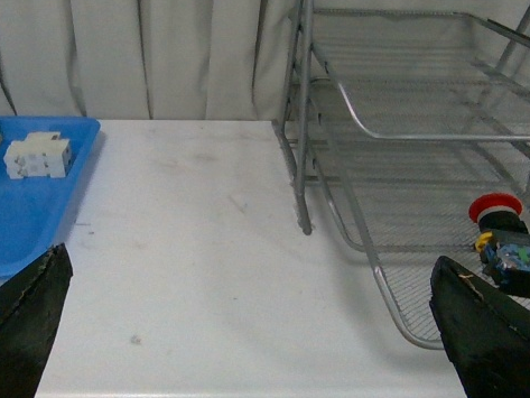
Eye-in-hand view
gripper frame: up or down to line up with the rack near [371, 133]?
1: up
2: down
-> 2
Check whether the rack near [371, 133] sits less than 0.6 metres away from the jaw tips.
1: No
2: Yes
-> 2
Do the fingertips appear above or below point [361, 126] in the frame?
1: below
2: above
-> 1
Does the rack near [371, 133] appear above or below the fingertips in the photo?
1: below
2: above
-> 2
